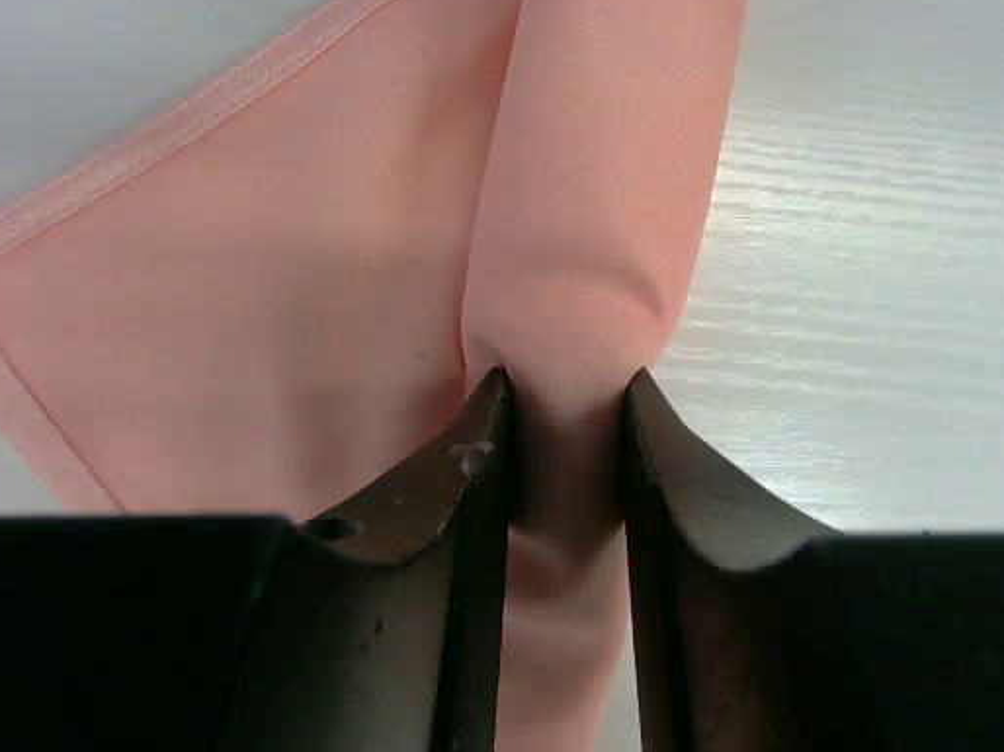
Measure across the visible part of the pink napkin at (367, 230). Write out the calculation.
True size ≈ 12.3 cm
Edges: (72, 173), (685, 293)
Size in the image = sqrt((685 - 72)^2 + (293 - 173)^2) = 625 px
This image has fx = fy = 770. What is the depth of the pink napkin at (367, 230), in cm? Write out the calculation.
Distance from the camera = focal length * true size / size in the image = 770 * 12.3 / 625 = 15.2 cm
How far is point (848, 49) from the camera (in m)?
0.157
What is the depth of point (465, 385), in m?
0.151
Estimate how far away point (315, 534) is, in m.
0.073
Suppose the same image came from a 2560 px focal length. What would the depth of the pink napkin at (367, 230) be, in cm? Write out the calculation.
Distance from the camera = focal length * true size / size in the image = 2560 * 12.3 / 625 = 50.4 cm
